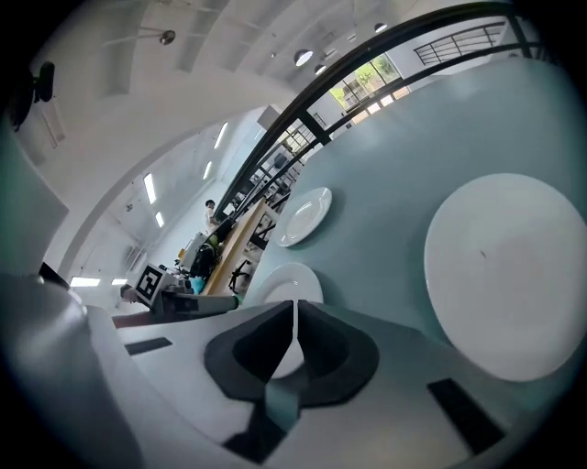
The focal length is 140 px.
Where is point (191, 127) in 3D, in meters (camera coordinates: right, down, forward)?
(-1.580, -1.606, 1.500)

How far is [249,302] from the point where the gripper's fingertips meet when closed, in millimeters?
185

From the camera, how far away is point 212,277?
0.720m

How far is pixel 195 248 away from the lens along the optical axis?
4.170 ft

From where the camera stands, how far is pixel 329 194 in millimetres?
244

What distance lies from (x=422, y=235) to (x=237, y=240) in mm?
831

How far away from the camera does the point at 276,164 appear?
129.96 inches

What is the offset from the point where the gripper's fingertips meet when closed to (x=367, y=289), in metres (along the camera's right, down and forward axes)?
(0.074, 0.000, 0.008)

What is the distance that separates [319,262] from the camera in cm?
18.1

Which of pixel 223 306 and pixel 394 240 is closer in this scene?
pixel 394 240

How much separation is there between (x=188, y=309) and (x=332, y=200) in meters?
0.310

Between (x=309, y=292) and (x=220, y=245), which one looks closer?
(x=309, y=292)

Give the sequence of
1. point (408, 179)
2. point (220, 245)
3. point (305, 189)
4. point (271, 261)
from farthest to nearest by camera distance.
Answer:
point (220, 245)
point (305, 189)
point (271, 261)
point (408, 179)

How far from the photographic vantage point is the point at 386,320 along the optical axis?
0.086 m

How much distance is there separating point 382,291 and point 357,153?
31.3cm

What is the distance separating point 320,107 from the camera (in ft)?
15.892

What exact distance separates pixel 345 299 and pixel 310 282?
1.95 inches

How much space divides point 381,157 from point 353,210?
0.131 metres

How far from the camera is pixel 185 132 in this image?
145.2cm

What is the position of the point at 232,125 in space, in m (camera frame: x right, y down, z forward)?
(-2.214, -3.808, 3.937)

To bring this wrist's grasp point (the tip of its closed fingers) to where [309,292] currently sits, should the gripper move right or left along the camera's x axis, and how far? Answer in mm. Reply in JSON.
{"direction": "right", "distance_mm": 25}

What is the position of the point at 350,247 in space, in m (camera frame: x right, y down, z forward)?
(0.067, 0.018, 0.158)

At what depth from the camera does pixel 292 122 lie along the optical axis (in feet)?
2.020

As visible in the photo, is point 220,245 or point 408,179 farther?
point 220,245

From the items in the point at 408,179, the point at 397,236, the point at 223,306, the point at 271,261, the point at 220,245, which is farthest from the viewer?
the point at 220,245

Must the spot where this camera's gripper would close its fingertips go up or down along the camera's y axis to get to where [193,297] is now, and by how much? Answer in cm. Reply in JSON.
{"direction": "down", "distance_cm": 5.0}

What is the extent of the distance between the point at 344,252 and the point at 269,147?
33.32 inches
